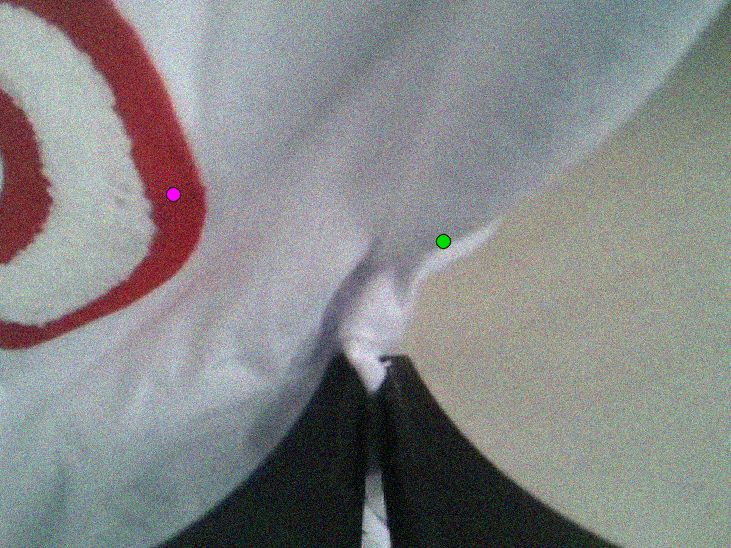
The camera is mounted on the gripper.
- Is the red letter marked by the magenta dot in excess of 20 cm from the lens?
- no
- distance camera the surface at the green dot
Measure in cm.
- 11.4 cm
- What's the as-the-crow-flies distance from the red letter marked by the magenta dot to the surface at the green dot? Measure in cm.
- 5.4 cm
